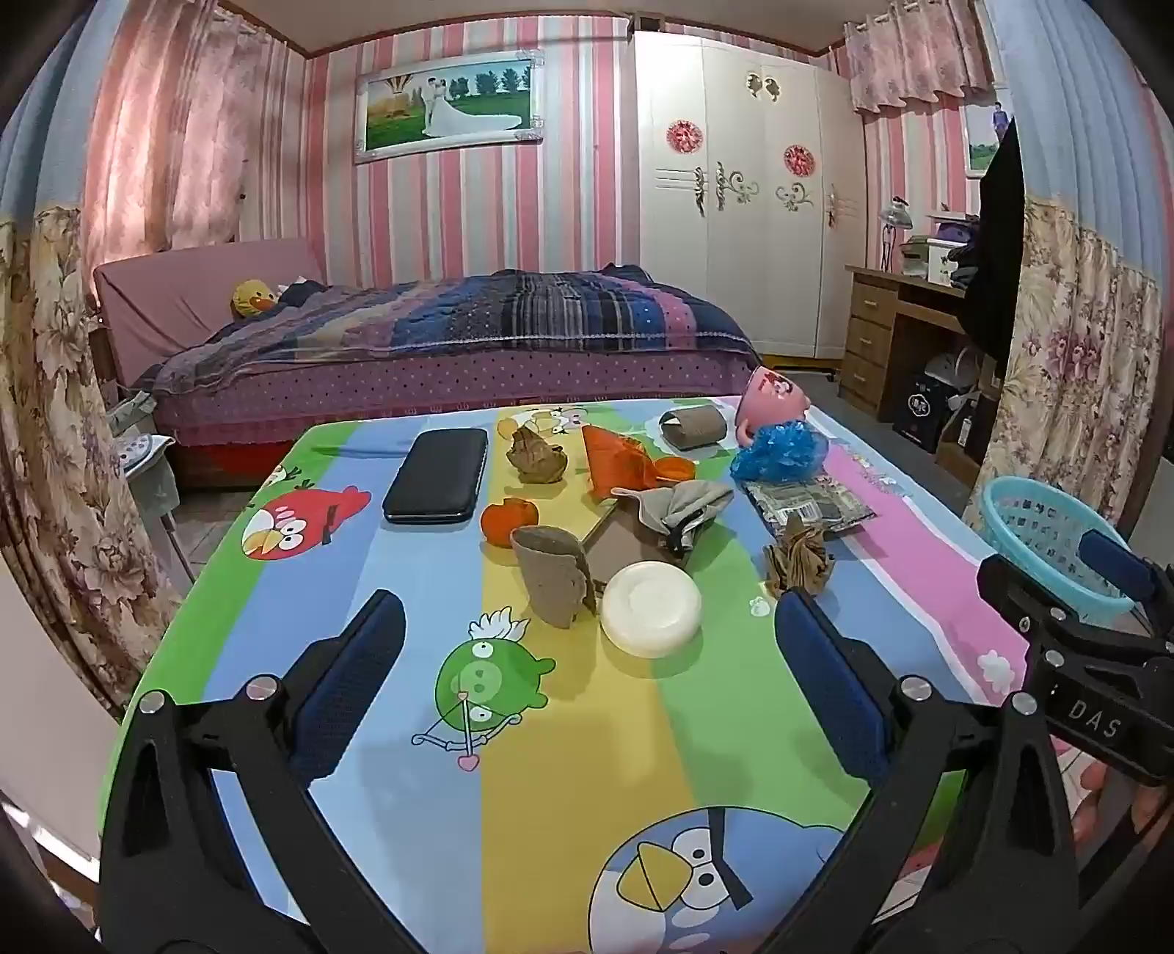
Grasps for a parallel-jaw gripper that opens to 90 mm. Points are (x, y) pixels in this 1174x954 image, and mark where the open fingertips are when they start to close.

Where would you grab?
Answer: [[611, 511], [668, 470]]

